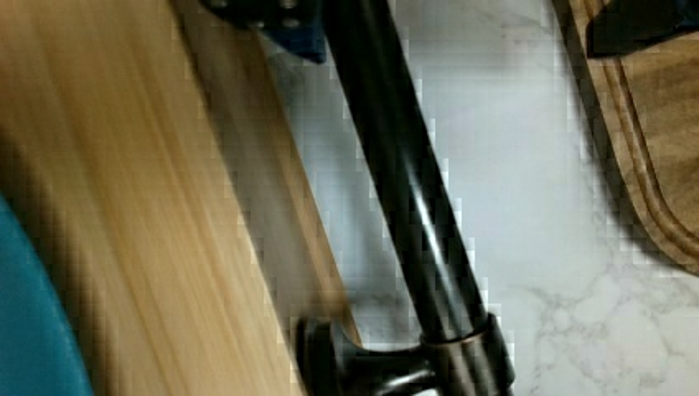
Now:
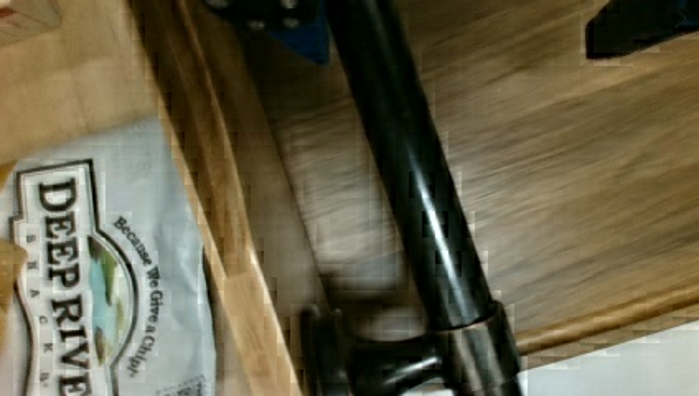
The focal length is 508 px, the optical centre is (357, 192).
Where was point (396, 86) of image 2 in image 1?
moved
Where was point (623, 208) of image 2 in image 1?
out of view
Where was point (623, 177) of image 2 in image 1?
out of view
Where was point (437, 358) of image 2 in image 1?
moved
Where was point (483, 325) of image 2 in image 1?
moved
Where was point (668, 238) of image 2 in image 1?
out of view
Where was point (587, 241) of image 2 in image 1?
out of view
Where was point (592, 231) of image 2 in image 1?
out of view
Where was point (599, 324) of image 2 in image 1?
out of view
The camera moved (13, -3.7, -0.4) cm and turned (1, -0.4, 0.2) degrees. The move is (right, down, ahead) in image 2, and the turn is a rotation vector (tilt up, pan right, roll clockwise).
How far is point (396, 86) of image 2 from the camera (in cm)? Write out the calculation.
Match in image 1: it moved, so can't triangulate
Depth by eye ~ 15.6 cm
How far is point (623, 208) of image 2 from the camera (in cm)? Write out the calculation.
Match in image 1: out of view, so can't triangulate
Depth by eye ~ 22.1 cm
